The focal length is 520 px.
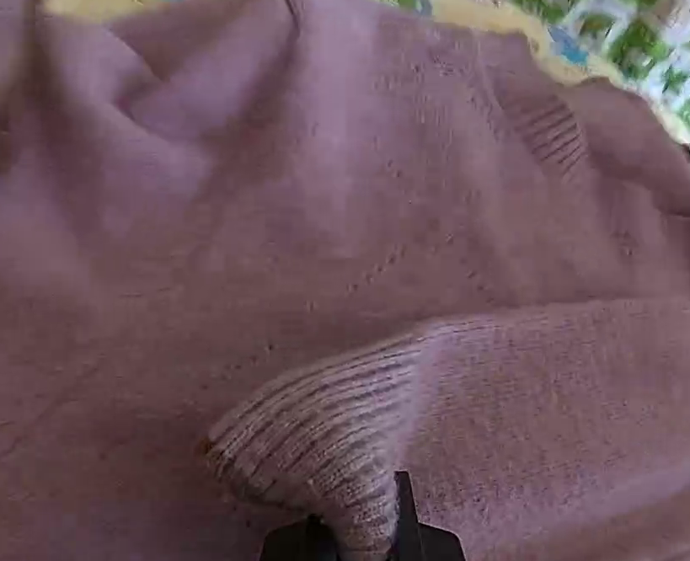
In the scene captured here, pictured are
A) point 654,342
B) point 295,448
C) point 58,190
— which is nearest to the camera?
point 295,448

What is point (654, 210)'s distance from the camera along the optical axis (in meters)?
0.220

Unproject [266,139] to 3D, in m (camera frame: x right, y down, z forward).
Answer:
(-0.024, -0.043, 0.154)

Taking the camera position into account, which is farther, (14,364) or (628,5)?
(628,5)

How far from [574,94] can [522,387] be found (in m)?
0.146

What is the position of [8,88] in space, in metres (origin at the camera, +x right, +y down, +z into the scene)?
(-0.100, -0.061, 0.125)

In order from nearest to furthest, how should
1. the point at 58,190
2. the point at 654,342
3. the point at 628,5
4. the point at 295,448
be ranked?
the point at 295,448 < the point at 58,190 < the point at 654,342 < the point at 628,5

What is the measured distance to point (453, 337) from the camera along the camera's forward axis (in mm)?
150

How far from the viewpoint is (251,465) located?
0.357 feet

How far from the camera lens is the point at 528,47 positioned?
0.724 ft

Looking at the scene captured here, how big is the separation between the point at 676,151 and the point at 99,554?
29.6 cm

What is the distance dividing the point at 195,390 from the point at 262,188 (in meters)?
0.061

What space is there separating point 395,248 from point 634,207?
13.1 centimetres

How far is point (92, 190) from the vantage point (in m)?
0.137

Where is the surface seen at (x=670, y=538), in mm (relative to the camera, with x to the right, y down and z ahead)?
(127, 96, 154)

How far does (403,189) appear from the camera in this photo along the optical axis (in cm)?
17.1

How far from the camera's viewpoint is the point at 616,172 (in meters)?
0.216

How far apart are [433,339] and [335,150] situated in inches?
2.63

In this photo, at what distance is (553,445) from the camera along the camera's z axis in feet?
0.485

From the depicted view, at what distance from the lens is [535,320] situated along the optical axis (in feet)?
0.531

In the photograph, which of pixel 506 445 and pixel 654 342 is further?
pixel 654 342

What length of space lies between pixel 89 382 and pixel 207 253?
0.159 feet

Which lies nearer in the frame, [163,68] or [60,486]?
[60,486]
